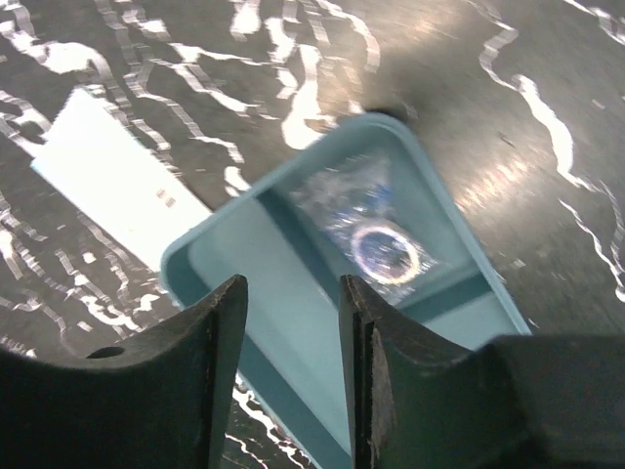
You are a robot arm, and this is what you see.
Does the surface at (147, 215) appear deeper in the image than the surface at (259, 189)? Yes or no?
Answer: yes
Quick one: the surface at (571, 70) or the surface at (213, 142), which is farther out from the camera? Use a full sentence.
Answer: In this photo, of the surface at (213, 142) and the surface at (571, 70), the more distant one is the surface at (213, 142).
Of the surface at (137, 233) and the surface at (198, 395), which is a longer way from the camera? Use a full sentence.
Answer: Between the surface at (198, 395) and the surface at (137, 233), the one that lies farther from the camera is the surface at (137, 233).
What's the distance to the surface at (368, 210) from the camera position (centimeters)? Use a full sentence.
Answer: The camera is separated from the surface at (368, 210) by 20.4 centimetres.
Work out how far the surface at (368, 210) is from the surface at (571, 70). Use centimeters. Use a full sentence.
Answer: The actual distance between the surface at (368, 210) and the surface at (571, 70) is close to 10.9 centimetres.
